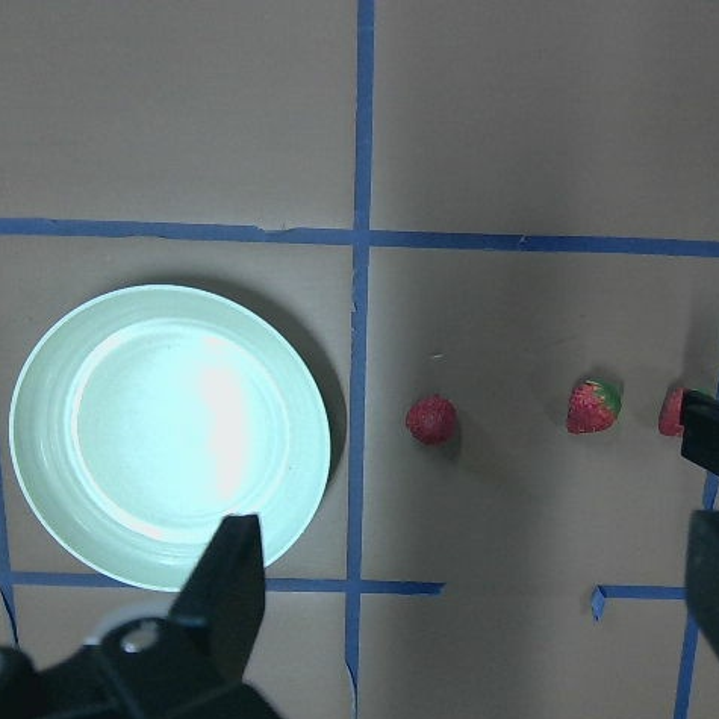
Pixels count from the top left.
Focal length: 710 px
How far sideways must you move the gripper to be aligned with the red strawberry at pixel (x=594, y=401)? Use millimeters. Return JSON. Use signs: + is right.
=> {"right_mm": 87}
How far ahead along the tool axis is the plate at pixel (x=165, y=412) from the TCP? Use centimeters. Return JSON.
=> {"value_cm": 28.2}
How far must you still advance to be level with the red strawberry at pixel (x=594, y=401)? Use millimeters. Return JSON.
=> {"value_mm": 271}
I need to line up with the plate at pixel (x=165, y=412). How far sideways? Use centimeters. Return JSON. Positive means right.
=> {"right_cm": -18.1}
